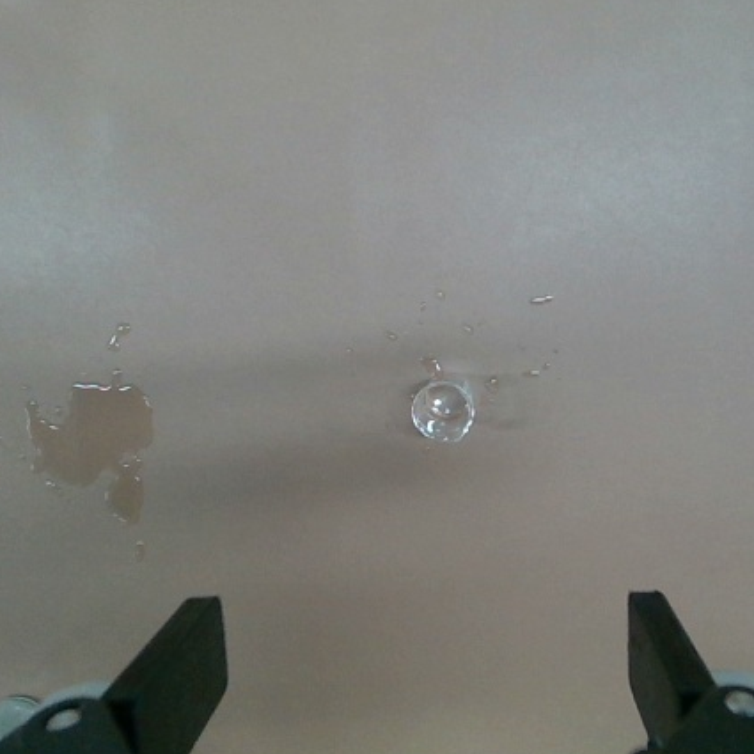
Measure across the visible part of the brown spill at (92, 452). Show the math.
Real size ≈ 9.6 cm
Edges: (38, 452), (137, 452)
Size in the image = 137 − 38 = 99 px
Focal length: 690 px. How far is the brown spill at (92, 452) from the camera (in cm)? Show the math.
Distance from the camera = focal length × real size / size in the image = 690 × 9.6 / 99 = 66.9 cm
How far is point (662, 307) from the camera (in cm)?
60.8
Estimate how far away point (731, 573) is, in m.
0.640
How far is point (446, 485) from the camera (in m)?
0.636
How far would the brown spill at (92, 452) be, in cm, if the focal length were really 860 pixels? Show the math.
Distance from the camera = focal length × real size / size in the image = 860 × 9.6 / 99 = 83.4 cm
